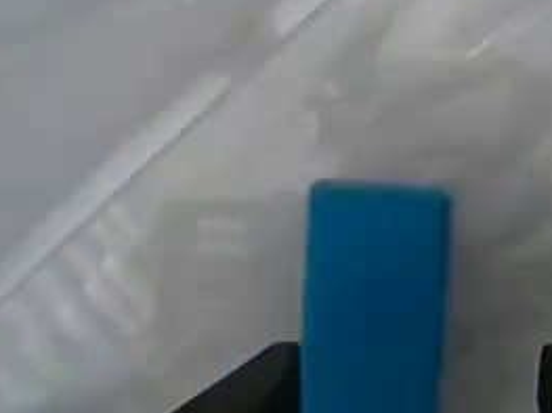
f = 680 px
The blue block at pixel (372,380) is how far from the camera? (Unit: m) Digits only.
0.110
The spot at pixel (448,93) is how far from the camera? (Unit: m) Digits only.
0.124
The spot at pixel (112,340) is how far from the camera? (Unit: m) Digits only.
0.140
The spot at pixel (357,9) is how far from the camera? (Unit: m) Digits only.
0.126
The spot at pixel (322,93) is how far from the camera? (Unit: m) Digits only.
0.128
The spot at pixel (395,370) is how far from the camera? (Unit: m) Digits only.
0.109
